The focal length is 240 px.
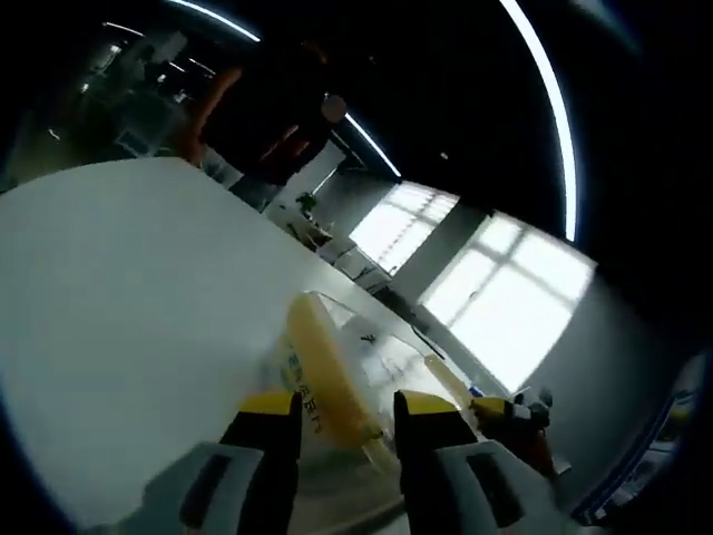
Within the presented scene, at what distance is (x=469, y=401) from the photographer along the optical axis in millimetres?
268

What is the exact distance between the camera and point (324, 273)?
0.871 m

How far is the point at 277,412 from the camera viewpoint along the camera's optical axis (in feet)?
0.281

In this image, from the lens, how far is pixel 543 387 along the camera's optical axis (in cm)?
156.0

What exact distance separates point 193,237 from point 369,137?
4589mm

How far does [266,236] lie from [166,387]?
608 mm

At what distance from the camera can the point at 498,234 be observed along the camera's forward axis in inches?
107.81

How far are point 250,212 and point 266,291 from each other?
1.787 feet

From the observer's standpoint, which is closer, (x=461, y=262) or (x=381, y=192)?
(x=461, y=262)

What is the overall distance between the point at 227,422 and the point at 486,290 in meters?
2.962

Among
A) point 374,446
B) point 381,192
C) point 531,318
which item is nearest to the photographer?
point 374,446

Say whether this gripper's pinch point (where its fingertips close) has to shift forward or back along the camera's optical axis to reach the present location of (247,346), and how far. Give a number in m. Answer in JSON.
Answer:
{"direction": "forward", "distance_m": 0.102}

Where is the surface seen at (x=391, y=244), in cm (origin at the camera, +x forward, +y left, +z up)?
(410.2, -68.3, 66.4)

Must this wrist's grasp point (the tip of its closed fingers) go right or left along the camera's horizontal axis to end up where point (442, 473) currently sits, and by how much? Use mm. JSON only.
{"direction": "right", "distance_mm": 29}

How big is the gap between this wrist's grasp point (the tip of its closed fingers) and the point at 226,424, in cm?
10.2

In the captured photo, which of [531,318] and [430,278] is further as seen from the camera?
[430,278]

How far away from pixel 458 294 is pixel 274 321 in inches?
113.24

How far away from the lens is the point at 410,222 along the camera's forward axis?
4072 millimetres

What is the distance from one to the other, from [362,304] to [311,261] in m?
0.257

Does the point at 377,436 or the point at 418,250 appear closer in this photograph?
the point at 377,436

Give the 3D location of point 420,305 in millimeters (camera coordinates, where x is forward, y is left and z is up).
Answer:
(3084, -911, -320)

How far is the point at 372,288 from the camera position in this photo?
1.723m

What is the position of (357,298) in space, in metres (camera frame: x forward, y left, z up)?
(0.960, -0.017, -0.065)

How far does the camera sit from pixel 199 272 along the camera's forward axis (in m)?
0.257

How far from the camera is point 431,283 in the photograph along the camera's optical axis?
3103 millimetres

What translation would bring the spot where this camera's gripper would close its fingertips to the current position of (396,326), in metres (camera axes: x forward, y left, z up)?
(0.966, -0.206, -0.156)

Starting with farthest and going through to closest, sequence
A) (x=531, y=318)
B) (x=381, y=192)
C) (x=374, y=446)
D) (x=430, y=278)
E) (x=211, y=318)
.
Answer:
(x=381, y=192), (x=430, y=278), (x=531, y=318), (x=211, y=318), (x=374, y=446)
